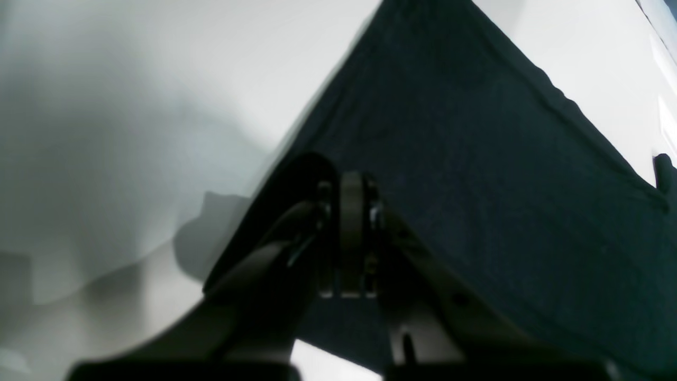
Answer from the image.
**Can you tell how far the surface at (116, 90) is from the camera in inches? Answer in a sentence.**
From the lens, the surface at (116, 90) is about 6.1 inches away.

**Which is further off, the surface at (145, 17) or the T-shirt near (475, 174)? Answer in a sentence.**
Measured from the camera, the farther of the surface at (145, 17) and the T-shirt near (475, 174) is the T-shirt near (475, 174).

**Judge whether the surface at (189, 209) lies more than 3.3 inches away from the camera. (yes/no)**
yes

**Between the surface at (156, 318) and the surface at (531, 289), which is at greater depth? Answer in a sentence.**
Between the surface at (156, 318) and the surface at (531, 289), the more distant from the lens is the surface at (531, 289).

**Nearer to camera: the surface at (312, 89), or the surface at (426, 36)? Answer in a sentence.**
Comparing the surface at (312, 89) with the surface at (426, 36), the nearer to the camera is the surface at (312, 89).

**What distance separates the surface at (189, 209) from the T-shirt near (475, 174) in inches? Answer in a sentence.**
A string stretched from the surface at (189, 209) to the T-shirt near (475, 174) would measure 8.3 inches.

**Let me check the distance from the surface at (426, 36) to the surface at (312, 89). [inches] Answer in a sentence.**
From the surface at (426, 36) to the surface at (312, 89) it is 5.4 inches.

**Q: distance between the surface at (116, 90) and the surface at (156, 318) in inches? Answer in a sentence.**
The surface at (156, 318) lies at a distance from the surface at (116, 90) of about 4.8 inches.

